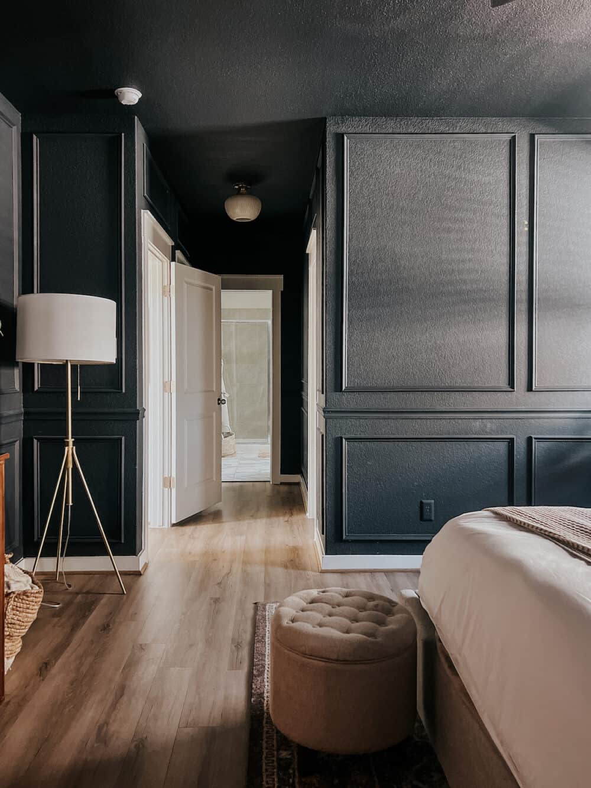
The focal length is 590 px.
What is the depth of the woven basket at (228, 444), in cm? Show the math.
Endpoints: (228, 434), (229, 457)
True size ≈ 31.8 cm
Apparent size = √((229 - 228)² + (457 - 434)²) = 23 px
Depth = focal length · true size / apparent size = 590 · 31.8 / 23 = 815.7 cm
